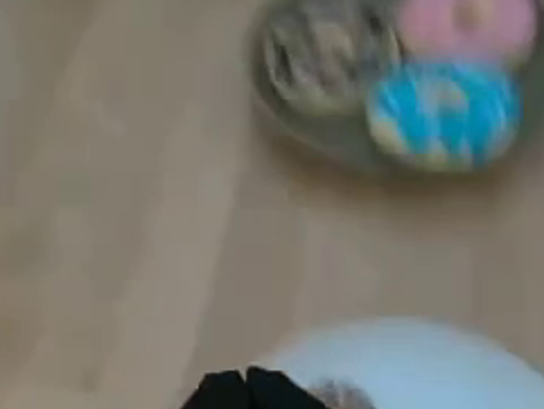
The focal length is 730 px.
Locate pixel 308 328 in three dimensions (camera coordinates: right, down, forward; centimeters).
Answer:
(1.8, 6.8, 40.0)

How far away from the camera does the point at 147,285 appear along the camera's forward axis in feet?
1.37

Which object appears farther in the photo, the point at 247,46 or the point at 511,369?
the point at 247,46

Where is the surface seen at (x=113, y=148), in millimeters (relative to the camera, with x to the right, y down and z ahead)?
(-104, -37, 473)

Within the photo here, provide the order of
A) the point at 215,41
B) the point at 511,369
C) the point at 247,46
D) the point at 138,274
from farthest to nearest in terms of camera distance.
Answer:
the point at 215,41
the point at 247,46
the point at 138,274
the point at 511,369

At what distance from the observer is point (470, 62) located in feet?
1.47

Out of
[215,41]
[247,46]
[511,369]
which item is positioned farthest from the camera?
[215,41]

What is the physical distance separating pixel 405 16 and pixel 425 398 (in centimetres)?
23.5

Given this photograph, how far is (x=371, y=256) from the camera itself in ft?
1.39

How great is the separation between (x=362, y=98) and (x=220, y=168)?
0.09m

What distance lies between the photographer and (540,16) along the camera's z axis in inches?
18.90

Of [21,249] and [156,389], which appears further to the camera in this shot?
[21,249]

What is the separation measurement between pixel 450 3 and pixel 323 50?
0.270 ft

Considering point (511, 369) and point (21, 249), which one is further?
point (21, 249)

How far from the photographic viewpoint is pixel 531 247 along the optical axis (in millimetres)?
425

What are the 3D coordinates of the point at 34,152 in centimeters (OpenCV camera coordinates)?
(-15.8, -3.5, 47.3)

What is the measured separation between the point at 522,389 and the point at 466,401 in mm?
26

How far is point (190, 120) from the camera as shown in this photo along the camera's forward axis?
48.2 centimetres

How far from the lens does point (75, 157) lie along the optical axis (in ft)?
1.54

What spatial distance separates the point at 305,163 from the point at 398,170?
0.189ft

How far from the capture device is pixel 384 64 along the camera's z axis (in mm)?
455

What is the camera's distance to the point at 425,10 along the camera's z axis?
1.545ft

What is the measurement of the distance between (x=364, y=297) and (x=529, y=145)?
0.467ft
